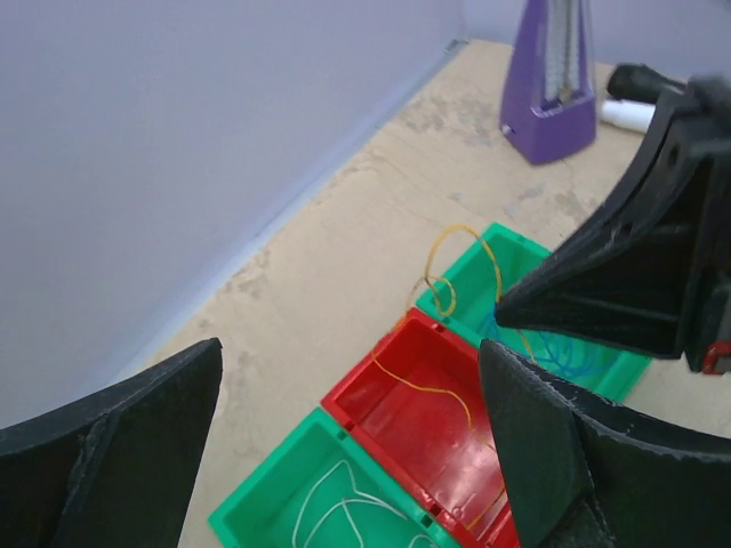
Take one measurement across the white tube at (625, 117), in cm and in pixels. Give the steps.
Real size: about 3.4 cm
Endpoints: (624, 127), (629, 101)
Apparent size = sqrt((629 - 624)^2 + (127 - 101)^2) = 26 px
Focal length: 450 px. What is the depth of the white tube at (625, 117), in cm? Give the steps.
Depth = focal length * real size / apparent size = 450 * 3.4 / 26 = 58.8 cm
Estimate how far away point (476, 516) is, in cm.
36.7
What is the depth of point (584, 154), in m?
0.571
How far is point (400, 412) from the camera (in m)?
0.429
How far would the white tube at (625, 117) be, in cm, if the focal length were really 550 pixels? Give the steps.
Depth = focal length * real size / apparent size = 550 * 3.4 / 26 = 71.9 cm
